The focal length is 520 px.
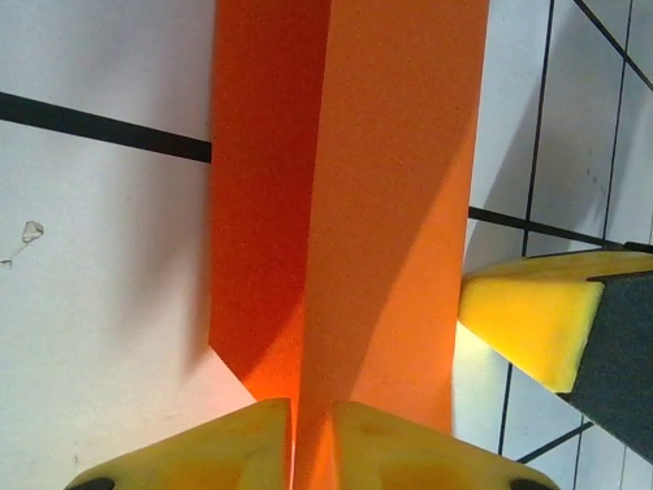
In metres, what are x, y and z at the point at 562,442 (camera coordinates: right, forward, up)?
(0.118, 0.262, -0.099)

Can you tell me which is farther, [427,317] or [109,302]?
[427,317]

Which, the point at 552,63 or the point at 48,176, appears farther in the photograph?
the point at 552,63

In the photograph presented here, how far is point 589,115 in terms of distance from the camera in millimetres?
246

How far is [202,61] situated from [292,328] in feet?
0.182

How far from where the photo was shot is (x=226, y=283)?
0.101 meters

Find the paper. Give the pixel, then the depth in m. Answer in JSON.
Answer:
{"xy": [396, 157], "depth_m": 0.131}

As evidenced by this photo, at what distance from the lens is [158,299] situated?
0.304ft

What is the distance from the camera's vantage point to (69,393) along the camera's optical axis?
0.271 ft

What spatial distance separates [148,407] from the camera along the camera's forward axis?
0.093m

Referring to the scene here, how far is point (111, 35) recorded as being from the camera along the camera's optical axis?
0.082m

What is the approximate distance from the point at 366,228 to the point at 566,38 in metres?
0.154

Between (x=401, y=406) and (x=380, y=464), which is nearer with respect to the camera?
(x=380, y=464)

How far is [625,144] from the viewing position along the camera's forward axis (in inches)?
11.50

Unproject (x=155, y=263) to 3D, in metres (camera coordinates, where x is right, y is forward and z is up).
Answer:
(-0.031, 0.092, -0.003)

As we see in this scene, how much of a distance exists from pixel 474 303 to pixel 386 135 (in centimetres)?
6.9

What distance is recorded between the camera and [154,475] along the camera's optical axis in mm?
65

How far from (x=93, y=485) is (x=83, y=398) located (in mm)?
25
